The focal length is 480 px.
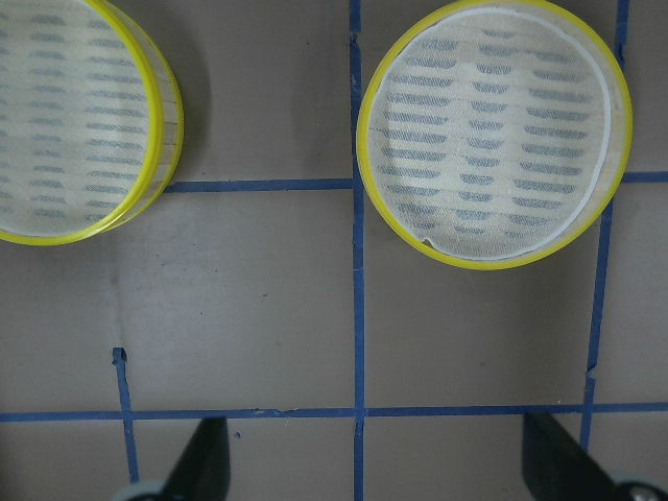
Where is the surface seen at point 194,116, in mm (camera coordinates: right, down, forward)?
(-130, -125, 446)

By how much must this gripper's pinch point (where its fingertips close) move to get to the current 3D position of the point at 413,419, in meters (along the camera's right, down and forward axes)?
(0.069, 0.116, 0.343)

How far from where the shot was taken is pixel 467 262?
0.409 m

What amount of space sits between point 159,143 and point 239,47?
11.8 cm

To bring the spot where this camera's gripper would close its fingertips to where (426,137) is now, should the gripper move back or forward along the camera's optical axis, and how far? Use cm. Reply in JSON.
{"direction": "forward", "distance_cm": 26.6}

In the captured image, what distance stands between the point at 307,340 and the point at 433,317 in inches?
5.05

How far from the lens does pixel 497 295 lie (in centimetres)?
47.8

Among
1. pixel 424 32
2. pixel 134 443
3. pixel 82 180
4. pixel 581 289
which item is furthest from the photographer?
pixel 134 443

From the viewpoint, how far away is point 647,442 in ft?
1.659

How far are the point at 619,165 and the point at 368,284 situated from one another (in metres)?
0.239

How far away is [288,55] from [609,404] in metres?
0.469

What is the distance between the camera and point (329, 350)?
1.607ft

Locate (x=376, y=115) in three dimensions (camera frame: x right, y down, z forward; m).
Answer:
(0.035, -0.117, 0.415)

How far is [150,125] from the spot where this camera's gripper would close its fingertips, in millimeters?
315

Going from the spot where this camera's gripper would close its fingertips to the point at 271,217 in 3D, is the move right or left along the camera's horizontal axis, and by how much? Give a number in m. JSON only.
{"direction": "left", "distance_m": 0.073}

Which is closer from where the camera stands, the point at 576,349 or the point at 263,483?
the point at 576,349

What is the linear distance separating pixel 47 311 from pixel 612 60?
1.830 feet

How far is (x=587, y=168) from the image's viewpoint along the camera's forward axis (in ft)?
1.400

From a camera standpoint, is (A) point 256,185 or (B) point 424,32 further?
(A) point 256,185

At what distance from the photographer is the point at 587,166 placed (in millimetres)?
427

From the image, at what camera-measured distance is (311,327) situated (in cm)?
48.5

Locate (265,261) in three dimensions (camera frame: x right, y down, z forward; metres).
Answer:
(-0.068, 0.009, 0.473)

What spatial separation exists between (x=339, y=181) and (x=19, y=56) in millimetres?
292

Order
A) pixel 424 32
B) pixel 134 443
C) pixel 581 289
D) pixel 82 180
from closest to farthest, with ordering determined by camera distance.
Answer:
pixel 424 32 → pixel 82 180 → pixel 581 289 → pixel 134 443

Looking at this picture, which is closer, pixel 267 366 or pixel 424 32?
pixel 424 32

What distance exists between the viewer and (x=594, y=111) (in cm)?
41.6

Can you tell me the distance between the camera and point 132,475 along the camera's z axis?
20.46 inches
